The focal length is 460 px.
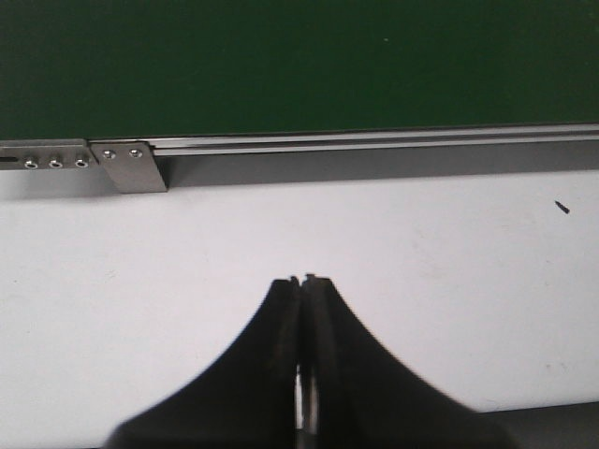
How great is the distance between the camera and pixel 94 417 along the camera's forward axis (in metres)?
0.280

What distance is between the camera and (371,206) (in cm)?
34.9

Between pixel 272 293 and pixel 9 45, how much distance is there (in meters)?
0.268

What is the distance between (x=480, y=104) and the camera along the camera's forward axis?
0.306 meters

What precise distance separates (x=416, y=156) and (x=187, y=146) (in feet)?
0.599

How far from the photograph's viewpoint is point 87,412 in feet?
0.922

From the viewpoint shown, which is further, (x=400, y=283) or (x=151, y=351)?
(x=400, y=283)

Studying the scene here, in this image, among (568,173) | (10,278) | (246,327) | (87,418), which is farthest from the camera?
(568,173)

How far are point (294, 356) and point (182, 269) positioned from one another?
24.7cm

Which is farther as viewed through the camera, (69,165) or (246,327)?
(69,165)

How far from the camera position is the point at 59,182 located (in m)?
0.338

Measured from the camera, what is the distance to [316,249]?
333 mm

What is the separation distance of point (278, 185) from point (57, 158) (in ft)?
0.489

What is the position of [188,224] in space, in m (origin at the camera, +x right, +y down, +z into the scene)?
(-0.081, 0.015, 0.333)

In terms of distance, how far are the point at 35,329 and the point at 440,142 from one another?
0.957 feet

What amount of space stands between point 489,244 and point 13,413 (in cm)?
33.5

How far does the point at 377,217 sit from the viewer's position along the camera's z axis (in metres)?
0.346

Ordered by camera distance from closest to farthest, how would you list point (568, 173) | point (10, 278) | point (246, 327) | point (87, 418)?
point (246, 327)
point (87, 418)
point (10, 278)
point (568, 173)

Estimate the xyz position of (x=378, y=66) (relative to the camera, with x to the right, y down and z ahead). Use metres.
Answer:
(0.052, -0.090, 0.303)

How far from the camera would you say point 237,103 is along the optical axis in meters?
0.294

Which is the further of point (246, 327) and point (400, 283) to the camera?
point (400, 283)

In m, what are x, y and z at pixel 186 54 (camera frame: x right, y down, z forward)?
(-0.072, -0.094, 0.292)

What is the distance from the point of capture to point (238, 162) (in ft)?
1.169
